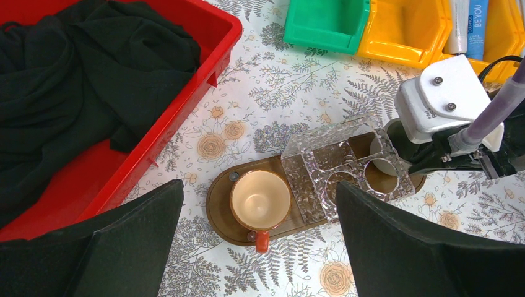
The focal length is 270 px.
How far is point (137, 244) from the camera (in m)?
0.095
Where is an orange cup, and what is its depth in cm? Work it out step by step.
Position in the image: (261, 192)
Endpoints: (245, 227), (276, 174)
Size in pixels = √((276 − 245)² + (227 − 174)²) = 61 px
Real size ≈ 6.3 cm
Distance = focal length × real size / size in pixels = 270 × 6.3 / 61 = 27.9 cm
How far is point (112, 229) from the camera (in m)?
0.081
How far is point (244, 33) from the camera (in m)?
0.455
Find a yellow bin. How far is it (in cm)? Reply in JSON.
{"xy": [409, 24], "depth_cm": 48.0}
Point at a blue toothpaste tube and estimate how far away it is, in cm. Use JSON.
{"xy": [475, 54], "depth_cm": 45.1}
